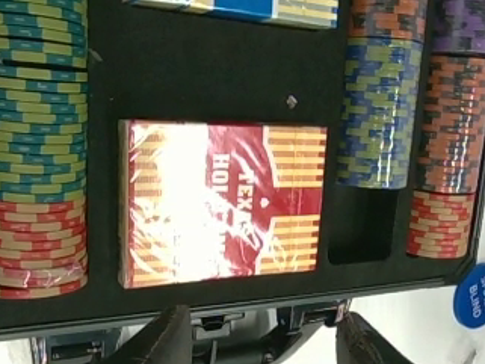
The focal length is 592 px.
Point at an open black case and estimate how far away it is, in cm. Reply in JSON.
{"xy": [220, 69], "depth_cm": 23.7}
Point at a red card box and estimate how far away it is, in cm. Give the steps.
Location: (222, 225)
Endpoints: (223, 126), (223, 279)
Size in pixels = 279 - 126 = 153 px
Actual size ≈ 6.3 cm
Distance = focal length · actual size / size in pixels = 592 · 6.3 / 153 = 24.4 cm
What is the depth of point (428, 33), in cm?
28.3
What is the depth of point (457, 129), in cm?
29.1
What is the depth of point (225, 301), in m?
0.26
